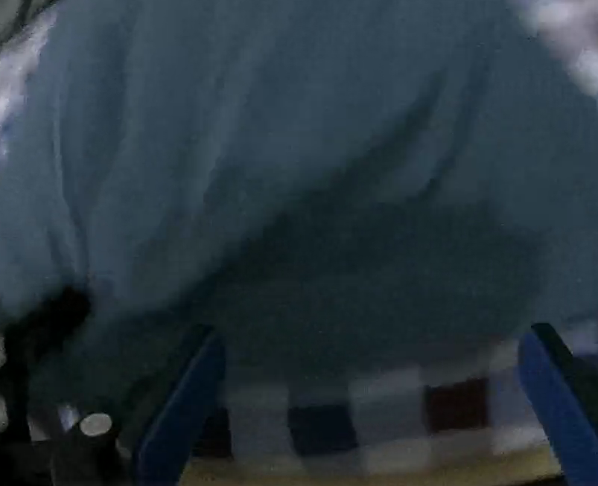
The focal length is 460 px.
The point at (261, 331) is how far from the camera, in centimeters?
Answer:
15.8 cm
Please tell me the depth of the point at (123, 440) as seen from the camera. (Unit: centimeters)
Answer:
7.3 cm
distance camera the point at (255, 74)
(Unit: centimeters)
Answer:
17.7 cm
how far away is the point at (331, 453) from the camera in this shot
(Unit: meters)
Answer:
0.162 m
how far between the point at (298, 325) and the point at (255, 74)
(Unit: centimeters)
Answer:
10.0 cm
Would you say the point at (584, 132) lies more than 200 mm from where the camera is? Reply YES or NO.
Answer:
NO
